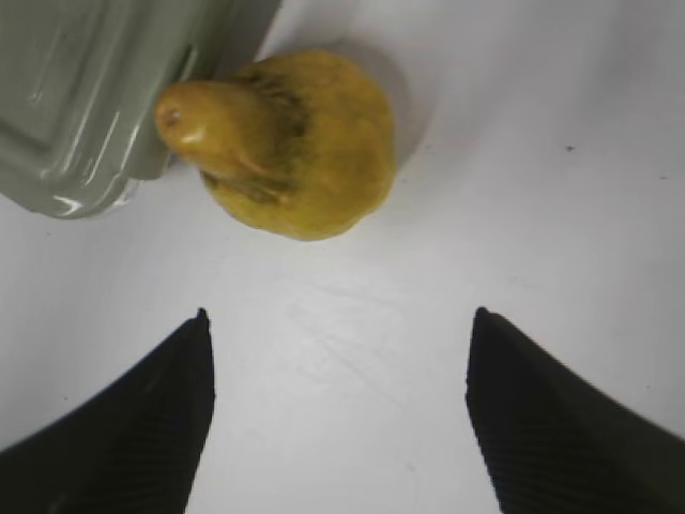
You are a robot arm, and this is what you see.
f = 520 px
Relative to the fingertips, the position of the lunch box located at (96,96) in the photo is higher.
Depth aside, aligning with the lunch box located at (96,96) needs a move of 8.2 centimetres left and 4.2 centimetres up.
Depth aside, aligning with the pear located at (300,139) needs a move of 1.1 centimetres left and 3.3 centimetres up.
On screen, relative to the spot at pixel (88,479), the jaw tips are higher.
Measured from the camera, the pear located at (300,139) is 16.7 centimetres away.
